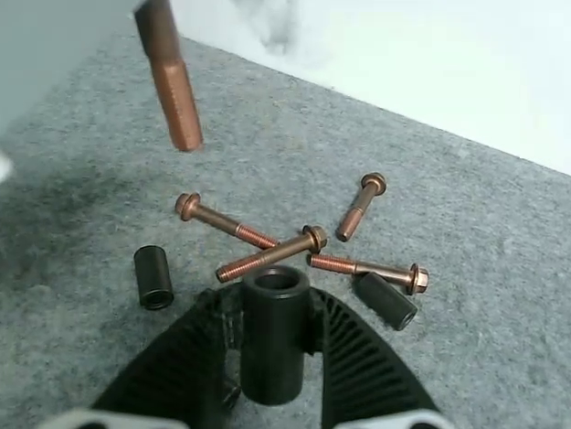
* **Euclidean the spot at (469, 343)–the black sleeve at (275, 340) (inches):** 7
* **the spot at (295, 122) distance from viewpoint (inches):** 16
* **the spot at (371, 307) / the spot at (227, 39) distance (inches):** 15
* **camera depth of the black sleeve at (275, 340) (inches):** 5
